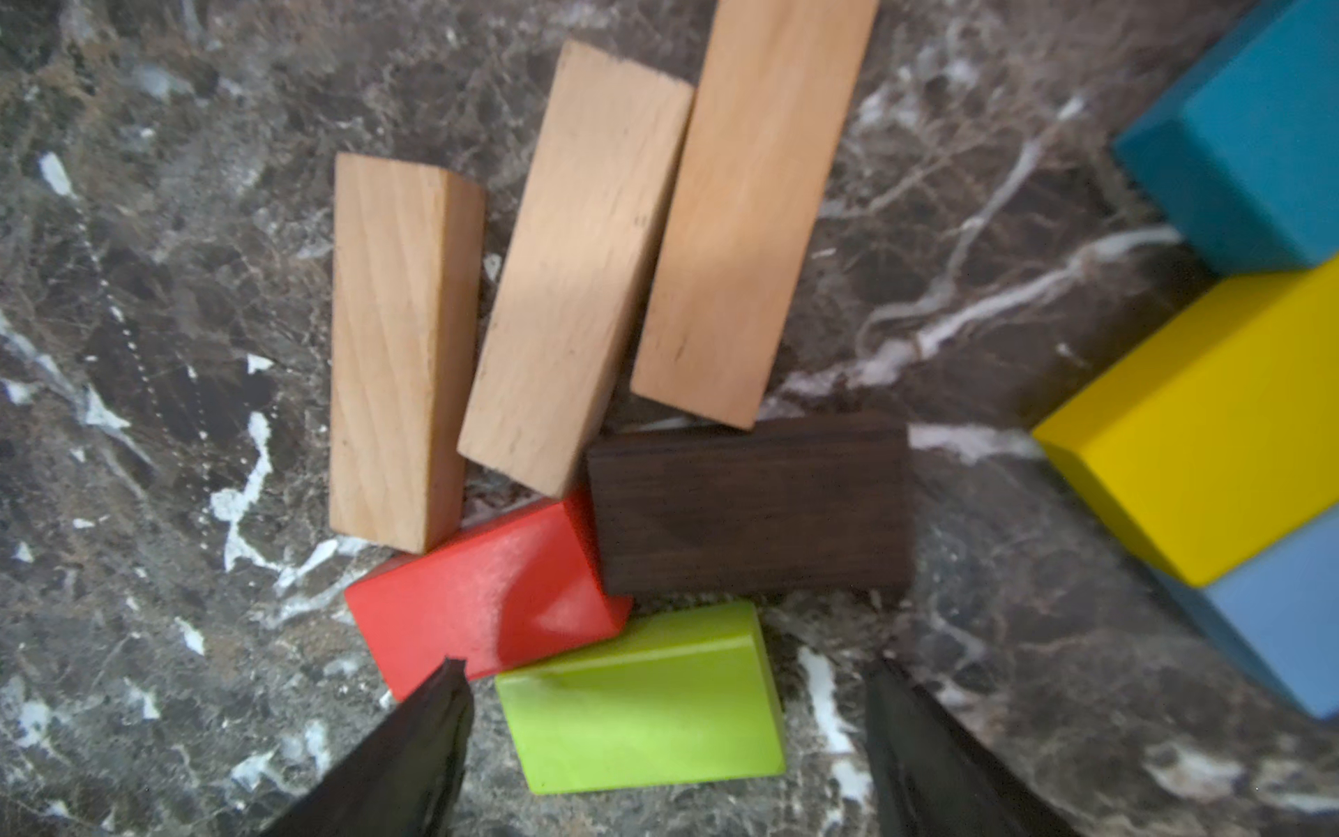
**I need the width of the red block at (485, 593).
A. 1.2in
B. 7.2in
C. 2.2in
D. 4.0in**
A. 1.2in

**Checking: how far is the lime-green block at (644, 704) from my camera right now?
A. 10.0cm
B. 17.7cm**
A. 10.0cm

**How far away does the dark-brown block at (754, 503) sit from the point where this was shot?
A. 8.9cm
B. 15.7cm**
A. 8.9cm

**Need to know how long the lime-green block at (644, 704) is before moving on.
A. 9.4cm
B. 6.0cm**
B. 6.0cm

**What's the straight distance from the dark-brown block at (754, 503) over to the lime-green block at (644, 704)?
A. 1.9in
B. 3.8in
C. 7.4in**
A. 1.9in

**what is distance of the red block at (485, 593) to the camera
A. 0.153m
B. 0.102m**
B. 0.102m

